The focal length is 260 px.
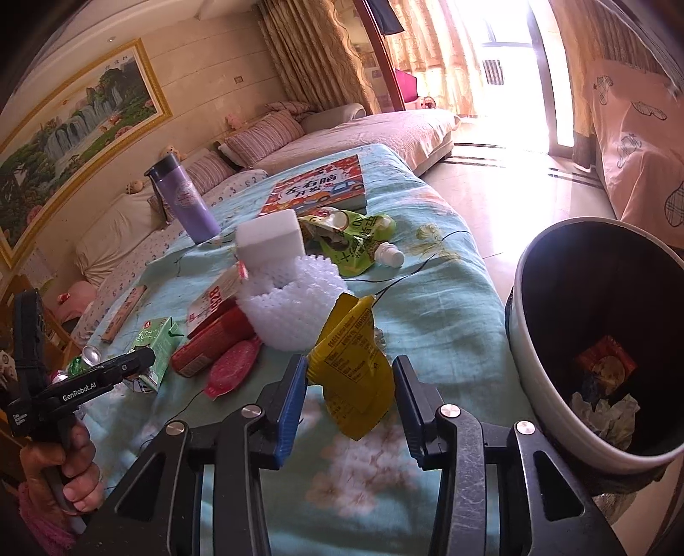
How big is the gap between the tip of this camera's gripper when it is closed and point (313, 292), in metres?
0.06

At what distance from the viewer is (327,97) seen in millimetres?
2058

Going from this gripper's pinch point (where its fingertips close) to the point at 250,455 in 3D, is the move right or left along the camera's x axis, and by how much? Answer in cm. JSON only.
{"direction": "left", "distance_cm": 2.8}

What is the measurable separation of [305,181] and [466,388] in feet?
1.27

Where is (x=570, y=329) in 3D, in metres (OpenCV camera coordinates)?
(0.219, 0.035, 0.188)

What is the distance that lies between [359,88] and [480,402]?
2.54 meters

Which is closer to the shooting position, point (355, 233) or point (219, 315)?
point (219, 315)

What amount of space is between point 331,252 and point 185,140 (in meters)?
2.51

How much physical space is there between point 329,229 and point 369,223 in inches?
1.56

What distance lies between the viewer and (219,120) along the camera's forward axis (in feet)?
6.33

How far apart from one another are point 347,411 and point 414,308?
0.305 ft

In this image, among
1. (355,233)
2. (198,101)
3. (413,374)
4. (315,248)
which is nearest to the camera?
(413,374)

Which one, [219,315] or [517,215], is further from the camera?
[517,215]

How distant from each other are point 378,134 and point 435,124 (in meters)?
0.51

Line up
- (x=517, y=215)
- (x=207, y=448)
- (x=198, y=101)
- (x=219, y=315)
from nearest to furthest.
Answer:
(x=207, y=448)
(x=219, y=315)
(x=517, y=215)
(x=198, y=101)

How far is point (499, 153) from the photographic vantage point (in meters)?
1.55

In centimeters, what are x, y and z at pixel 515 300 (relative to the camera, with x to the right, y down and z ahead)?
(9.9, 0.4, 13.2)

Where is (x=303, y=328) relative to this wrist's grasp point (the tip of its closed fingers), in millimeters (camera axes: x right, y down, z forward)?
(-30, -13, 41)

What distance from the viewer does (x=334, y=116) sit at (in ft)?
6.39

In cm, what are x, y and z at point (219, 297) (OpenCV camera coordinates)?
(-12.4, 0.4, 23.5)

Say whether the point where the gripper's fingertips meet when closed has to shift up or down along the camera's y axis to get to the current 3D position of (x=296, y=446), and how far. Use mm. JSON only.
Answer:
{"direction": "down", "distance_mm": 58}

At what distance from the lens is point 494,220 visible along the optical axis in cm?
103.5

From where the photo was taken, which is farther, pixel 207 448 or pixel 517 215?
pixel 517 215

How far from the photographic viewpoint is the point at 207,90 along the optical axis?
1.69 meters

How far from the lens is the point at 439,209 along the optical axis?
269mm

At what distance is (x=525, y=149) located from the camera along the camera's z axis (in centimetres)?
152.2

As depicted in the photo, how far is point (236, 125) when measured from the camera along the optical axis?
80.24 inches
